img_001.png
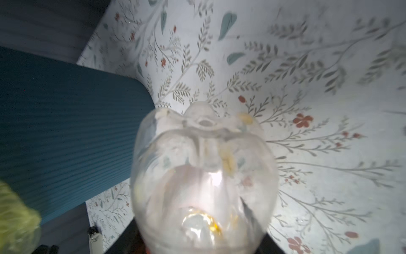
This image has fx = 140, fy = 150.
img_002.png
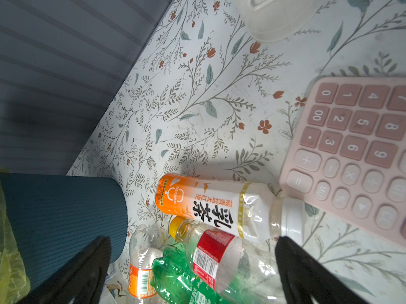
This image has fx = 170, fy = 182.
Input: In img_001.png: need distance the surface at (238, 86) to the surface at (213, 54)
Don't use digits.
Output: Fifty-four millimetres.
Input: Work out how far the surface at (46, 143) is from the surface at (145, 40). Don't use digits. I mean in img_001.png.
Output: Two hundred fifteen millimetres.
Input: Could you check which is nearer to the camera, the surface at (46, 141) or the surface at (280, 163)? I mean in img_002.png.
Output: The surface at (280, 163).
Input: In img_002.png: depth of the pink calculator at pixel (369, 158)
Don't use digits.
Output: One hundred forty-nine millimetres.
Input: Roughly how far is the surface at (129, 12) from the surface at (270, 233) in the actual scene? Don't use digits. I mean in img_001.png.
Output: Four hundred seventeen millimetres.
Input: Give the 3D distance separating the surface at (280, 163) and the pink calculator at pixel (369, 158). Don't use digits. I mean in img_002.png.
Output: Seventy-six millimetres.
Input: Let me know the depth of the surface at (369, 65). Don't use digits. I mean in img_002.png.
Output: One hundred seventy millimetres.
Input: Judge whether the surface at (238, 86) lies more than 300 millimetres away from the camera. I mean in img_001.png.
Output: No.
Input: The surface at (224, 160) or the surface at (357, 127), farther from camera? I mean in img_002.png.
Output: The surface at (224, 160).
